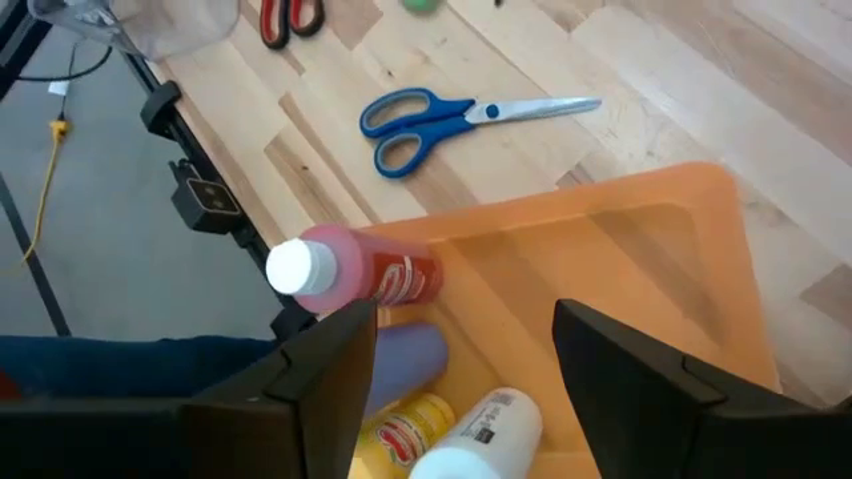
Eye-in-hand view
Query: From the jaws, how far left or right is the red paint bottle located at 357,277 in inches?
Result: Left: 1.9 inches
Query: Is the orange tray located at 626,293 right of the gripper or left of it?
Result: Right
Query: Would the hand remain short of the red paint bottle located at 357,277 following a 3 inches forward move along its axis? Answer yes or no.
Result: Yes
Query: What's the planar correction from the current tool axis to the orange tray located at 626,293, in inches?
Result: Right: 5.1 inches / down: 3.4 inches
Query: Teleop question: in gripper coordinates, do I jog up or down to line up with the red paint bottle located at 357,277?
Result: Down
